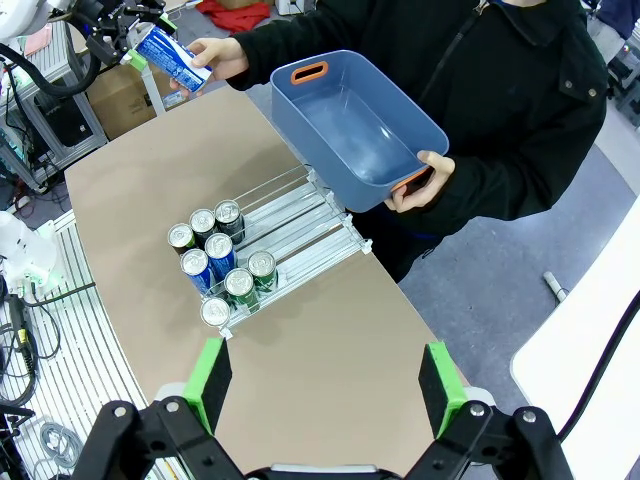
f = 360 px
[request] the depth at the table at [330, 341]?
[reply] approx. 0.729 meters
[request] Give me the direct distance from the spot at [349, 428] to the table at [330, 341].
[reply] approx. 0.186 meters
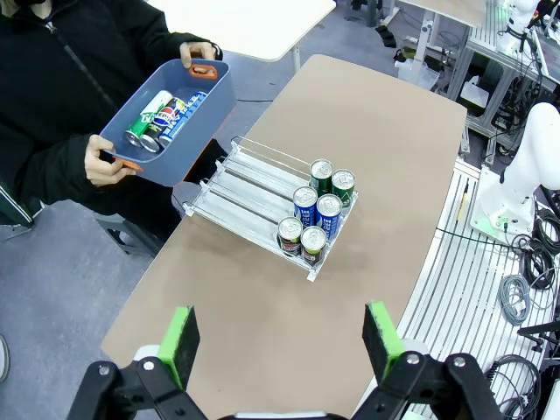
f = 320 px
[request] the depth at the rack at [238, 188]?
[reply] approx. 0.830 meters
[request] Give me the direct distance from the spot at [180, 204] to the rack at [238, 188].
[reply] approx. 1.183 meters
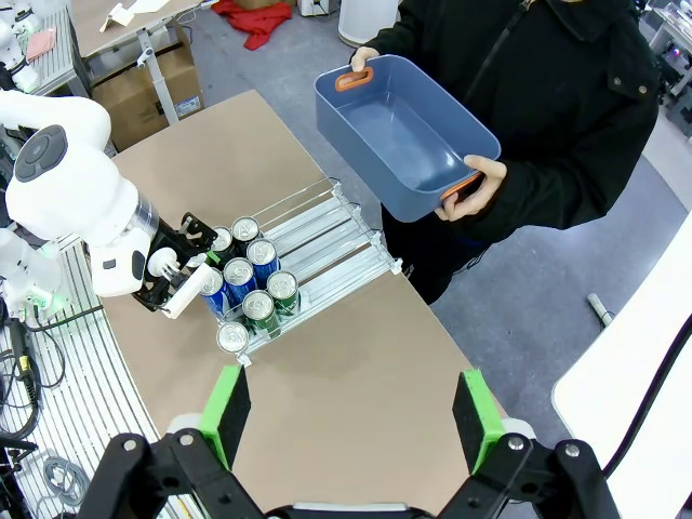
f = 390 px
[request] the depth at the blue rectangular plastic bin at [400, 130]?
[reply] approx. 0.651 meters
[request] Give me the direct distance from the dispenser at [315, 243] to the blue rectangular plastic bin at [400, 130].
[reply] approx. 0.305 meters
